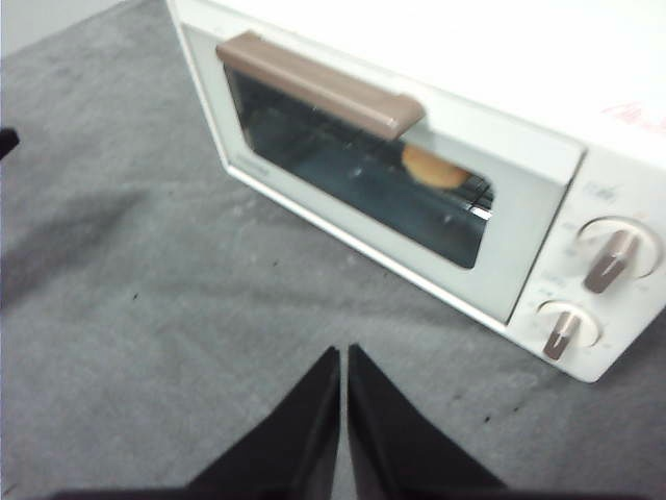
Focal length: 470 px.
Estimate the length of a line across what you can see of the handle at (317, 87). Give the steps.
Real size: about 2.4 cm
Edge pixels: (311, 103), (326, 65)
Size in pixels = sqrt((326 - 311)^2 + (103 - 65)^2) = 41 px
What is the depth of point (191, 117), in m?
0.55
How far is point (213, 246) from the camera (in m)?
0.43
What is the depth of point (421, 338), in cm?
36.7
